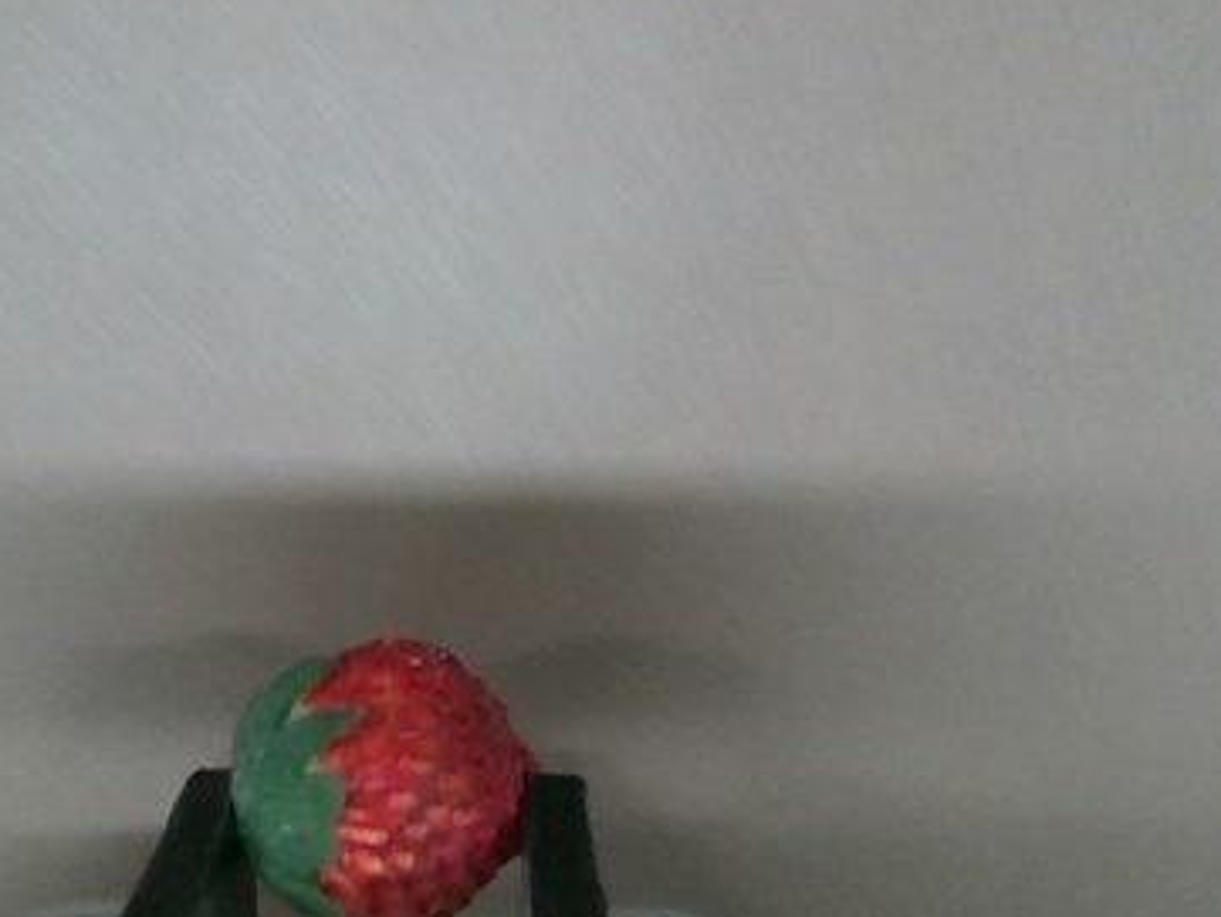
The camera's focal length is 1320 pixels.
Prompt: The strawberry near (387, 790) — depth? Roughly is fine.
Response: It's 0.14 meters away.

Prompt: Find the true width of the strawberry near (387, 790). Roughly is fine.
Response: Around 0.03 meters across.

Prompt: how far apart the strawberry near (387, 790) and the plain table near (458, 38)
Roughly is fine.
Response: I'd say 0.09 meters.

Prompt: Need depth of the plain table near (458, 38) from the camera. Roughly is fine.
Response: 0.17 meters, roughly.

